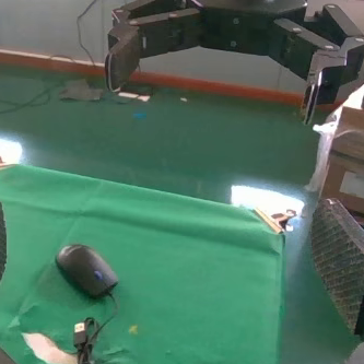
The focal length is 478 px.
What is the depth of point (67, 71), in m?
3.064
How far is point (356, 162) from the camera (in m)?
1.684
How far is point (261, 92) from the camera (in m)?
2.841
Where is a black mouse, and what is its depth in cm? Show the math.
Pixel: (86, 269)
Endpoints: (62, 247), (109, 294)
Size in pixels = sqrt((109 - 62)**2 + (294 - 247)**2) = 66 px
Physical size ~ 9.6 cm
Depth = focal length * physical size / size in pixels = 478 * 9.6 / 66 = 69.5 cm
